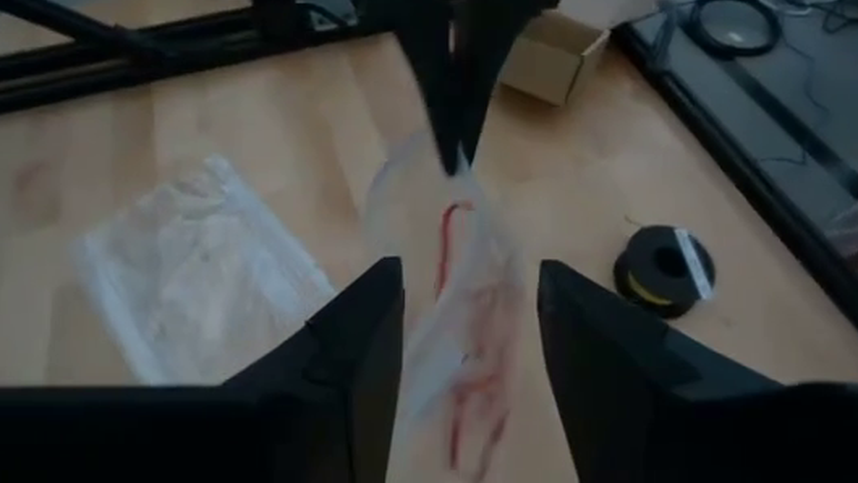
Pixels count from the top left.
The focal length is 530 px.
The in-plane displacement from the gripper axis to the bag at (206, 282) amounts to 0.182 m left and 0.163 m down.
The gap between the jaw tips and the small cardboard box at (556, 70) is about 0.416 m.
